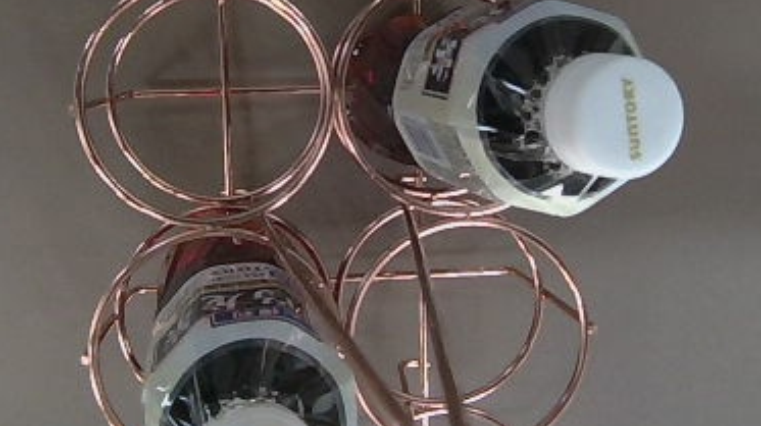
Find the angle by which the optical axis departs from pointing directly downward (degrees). 15
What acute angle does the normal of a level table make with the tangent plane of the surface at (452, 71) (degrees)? 13
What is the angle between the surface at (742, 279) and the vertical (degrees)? 90
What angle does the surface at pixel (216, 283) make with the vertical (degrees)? 1
